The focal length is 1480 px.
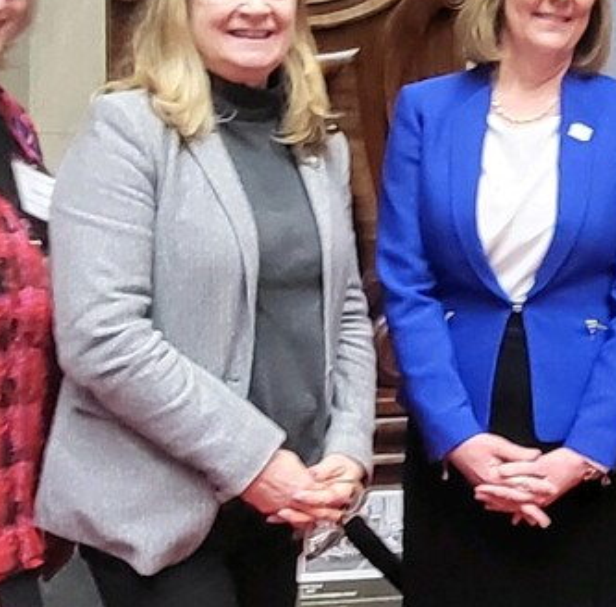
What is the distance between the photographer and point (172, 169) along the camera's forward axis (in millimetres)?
1586

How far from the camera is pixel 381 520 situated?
2.70 m

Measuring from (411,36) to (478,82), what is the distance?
1.06 meters

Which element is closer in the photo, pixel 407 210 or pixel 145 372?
pixel 145 372

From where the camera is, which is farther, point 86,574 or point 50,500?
point 86,574

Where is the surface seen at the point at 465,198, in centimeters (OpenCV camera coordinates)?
(19, -13, 180)

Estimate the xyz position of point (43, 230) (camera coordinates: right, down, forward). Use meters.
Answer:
(-0.29, -0.08, 1.66)

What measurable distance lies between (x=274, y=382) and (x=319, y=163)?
0.26m

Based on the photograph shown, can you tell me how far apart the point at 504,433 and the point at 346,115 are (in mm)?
1219

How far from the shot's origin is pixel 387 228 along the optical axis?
6.17 ft

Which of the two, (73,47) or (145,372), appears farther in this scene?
(73,47)

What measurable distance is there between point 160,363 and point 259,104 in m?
0.33

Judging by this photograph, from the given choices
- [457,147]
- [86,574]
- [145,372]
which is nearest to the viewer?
[145,372]

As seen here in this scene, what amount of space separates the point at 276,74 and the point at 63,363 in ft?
1.40

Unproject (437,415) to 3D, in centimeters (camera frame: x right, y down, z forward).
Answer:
(16, 14, 179)

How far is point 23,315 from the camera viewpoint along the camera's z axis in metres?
1.58

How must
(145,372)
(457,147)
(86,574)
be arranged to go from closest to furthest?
(145,372) < (457,147) < (86,574)

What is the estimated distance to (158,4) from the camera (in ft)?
5.46

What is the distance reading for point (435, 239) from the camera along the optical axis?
183cm

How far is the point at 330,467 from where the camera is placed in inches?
65.2

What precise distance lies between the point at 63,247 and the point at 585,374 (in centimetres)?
65

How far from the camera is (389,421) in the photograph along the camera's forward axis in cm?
290

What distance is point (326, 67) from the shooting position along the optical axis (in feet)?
9.50
